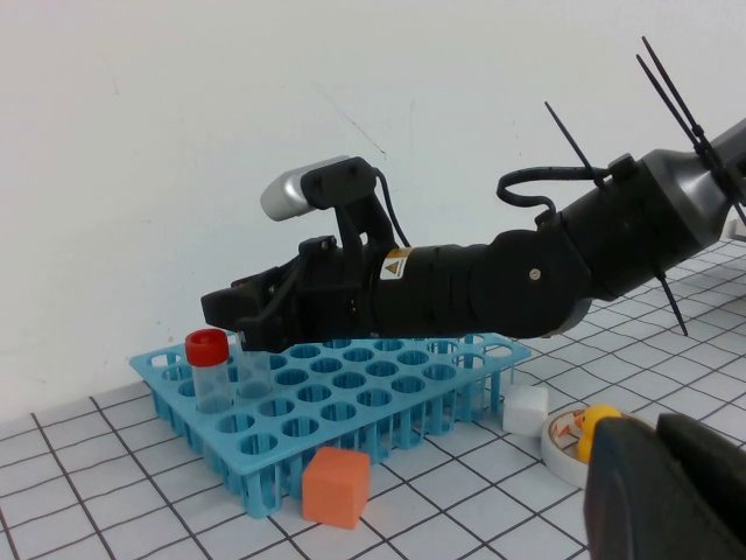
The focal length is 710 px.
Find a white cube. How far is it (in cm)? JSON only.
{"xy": [525, 410], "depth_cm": 58.6}
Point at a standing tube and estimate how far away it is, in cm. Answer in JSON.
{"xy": [208, 365], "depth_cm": 49.7}
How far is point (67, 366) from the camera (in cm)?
63.1
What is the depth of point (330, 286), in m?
0.46
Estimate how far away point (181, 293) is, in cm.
67.9
